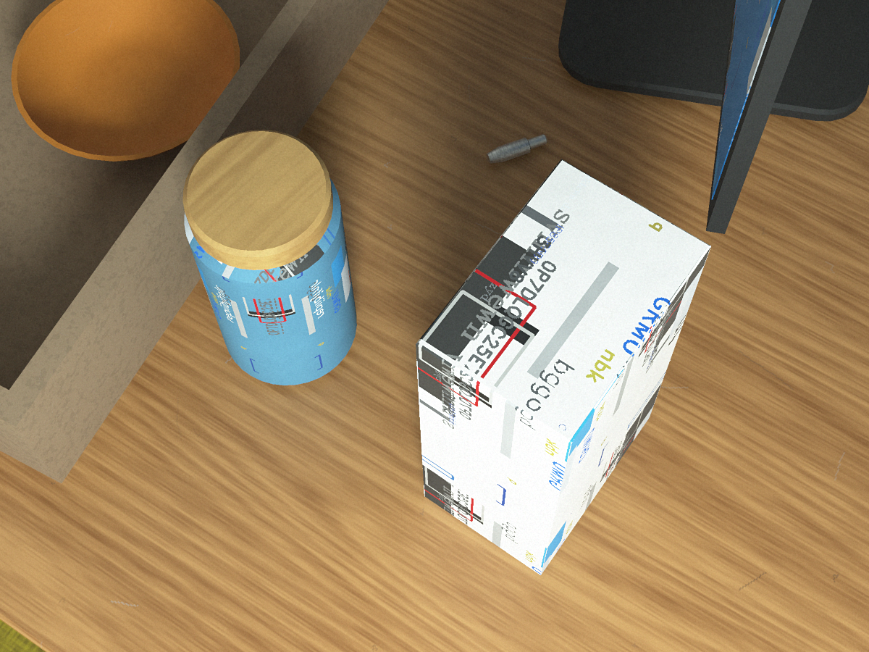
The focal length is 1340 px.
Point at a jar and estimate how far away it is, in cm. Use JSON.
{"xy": [272, 255], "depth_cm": 54.6}
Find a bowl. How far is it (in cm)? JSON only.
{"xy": [122, 74], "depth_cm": 73.9}
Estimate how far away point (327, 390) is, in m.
0.664
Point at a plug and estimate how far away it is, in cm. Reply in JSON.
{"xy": [515, 148], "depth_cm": 71.4}
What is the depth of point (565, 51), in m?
0.738
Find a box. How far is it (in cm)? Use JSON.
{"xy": [551, 361], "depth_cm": 47.8}
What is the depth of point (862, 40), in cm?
73.9
